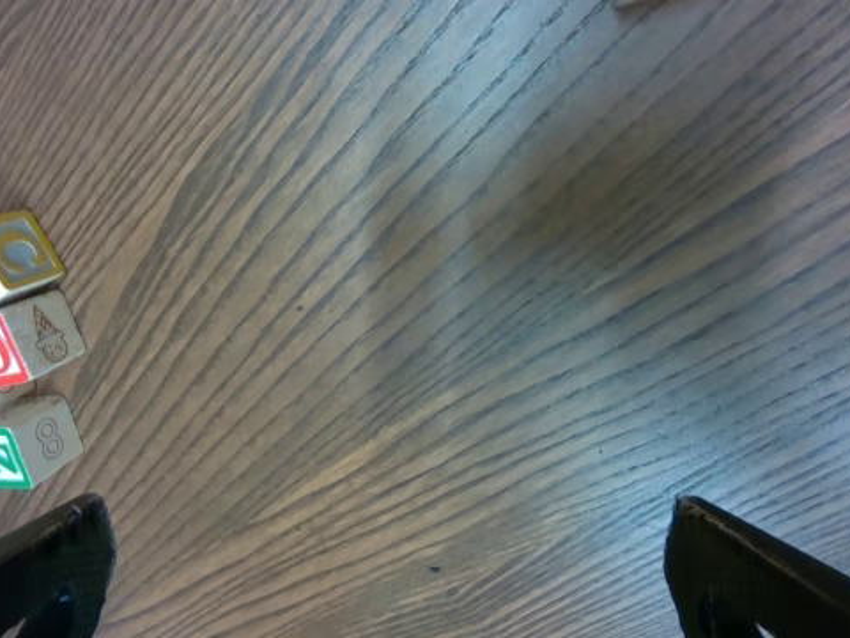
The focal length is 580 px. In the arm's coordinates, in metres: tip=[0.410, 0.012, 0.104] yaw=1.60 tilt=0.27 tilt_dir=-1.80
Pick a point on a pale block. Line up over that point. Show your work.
Pale block: pixel (23, 440)
Where the gripper would land: (472, 309)
Offset right in the image ≈ -0.189 m
Offset up in the image ≈ -0.072 m
Image right, in the arm's axes = (cos(yaw), sin(yaw)) = (cos(1.60), sin(1.60)) = (-0.029, 1.000)
Image up, in the arm's axes = (-sin(yaw), cos(yaw)) = (-1.000, -0.029)
Move = offset right · image right + offset up · image up = -0.189 · (-0.029, 1.000) + (-0.072) · (-1.000, -0.029) = (0.077, -0.187) m
New position = tip + move = (0.410, 0.012) + (0.077, -0.187) = (0.487, -0.175) m
Length of the move = √(0.077² + (-0.187)²) = 0.202 m
Lined up already (within 0.02 m)? 0.202 ≥ 0.02, so no
